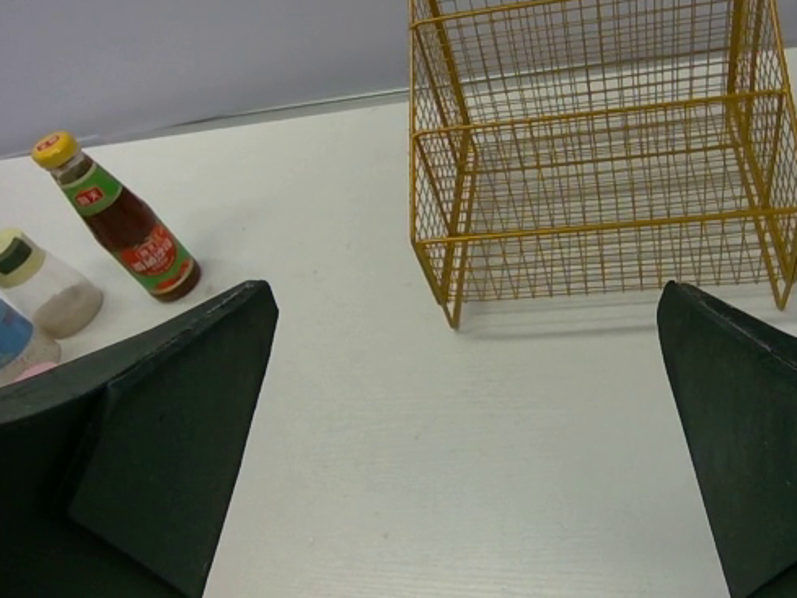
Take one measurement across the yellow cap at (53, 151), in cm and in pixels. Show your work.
Physical span ≈ 3.3 cm
Edges: (39, 165), (71, 134)
Span in pixels = √((71 − 39)² + (165 − 134)²) = 45 px
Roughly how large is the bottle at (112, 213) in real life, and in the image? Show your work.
Physical span ≈ 18.8 cm
Edges: (39, 140), (189, 290)
Span in pixels = √((189 − 39)² + (290 − 140)²) = 212 px
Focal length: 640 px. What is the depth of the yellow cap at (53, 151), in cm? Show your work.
Depth = focal length × physical span / span in pixels = 640 × 3.3 / 45 = 46.9 cm
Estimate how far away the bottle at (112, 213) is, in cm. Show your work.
Depth = focal length × physical span / span in pixels = 640 × 18.8 / 212 = 56.8 cm
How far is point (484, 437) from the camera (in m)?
0.455
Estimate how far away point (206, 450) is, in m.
0.114
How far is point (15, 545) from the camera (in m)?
0.068
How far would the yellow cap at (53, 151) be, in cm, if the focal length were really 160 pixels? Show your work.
Depth = focal length × physical span / span in pixels = 160 × 3.3 / 45 = 11.7 cm
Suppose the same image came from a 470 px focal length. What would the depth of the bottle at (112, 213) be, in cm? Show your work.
Depth = focal length × physical span / span in pixels = 470 × 18.8 / 212 = 41.7 cm
